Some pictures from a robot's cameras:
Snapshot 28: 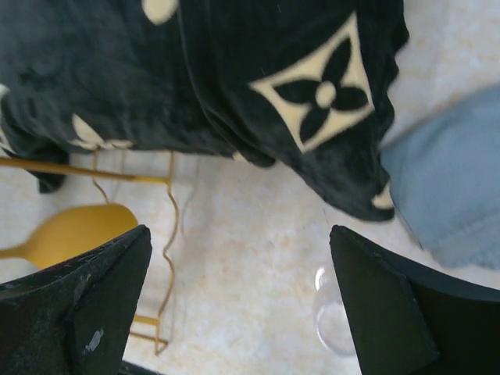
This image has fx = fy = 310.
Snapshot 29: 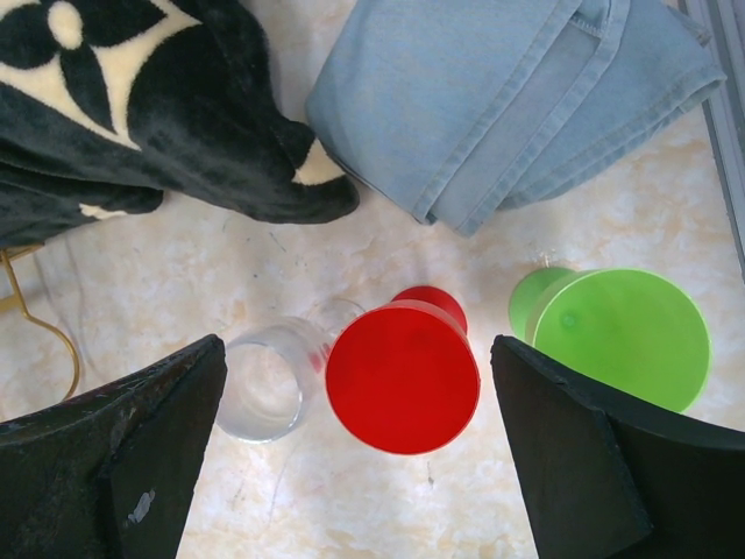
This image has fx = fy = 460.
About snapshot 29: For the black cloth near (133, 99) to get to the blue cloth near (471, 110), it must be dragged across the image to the right.
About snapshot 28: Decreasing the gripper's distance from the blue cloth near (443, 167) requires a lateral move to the right.
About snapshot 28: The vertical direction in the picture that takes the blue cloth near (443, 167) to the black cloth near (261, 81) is up.
